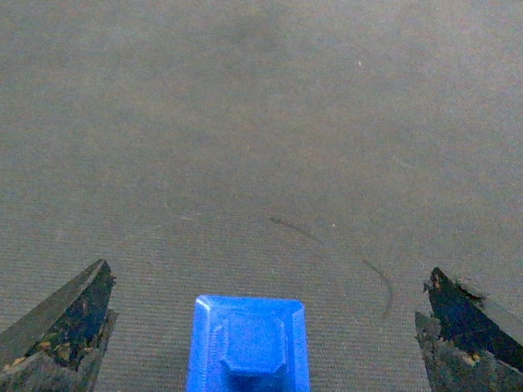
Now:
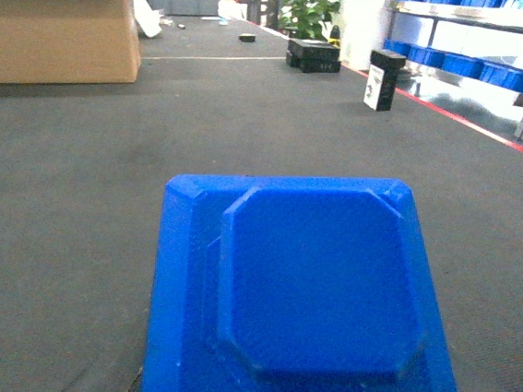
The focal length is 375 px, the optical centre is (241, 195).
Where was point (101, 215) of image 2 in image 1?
[187, 131]
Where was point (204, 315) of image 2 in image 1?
moved
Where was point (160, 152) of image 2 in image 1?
[278, 34]
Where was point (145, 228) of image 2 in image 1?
[250, 168]
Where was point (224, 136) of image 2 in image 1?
[374, 22]
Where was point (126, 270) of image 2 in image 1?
[216, 248]
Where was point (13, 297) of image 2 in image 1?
[44, 261]
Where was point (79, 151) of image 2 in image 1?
[166, 15]
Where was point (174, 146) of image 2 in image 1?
[299, 27]
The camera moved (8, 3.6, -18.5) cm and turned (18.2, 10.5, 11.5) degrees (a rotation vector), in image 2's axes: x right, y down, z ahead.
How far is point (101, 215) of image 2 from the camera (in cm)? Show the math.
In image 1: (187, 131)
Lens distortion: small
Corrected for the turn = (187, 131) rotated by (-18.2, -10.5, -11.5) degrees = (114, 270)
Shift in y = 270 - 215 = 55 px
Pixels from centre = 270 - 195 = 75 px
Depth = (focal length * move down - pixels from centre * move ahead) / shift = (375 * 3.6 - 75 * (-18.5)) / 55 = (1350 - (-1387.5)) / 55 = 2737.5 / 55 = 49.8 cm
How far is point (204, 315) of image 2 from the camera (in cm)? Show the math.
In image 1: it moved, so can't triangulate
Depth by eye ≈ 7.3 cm
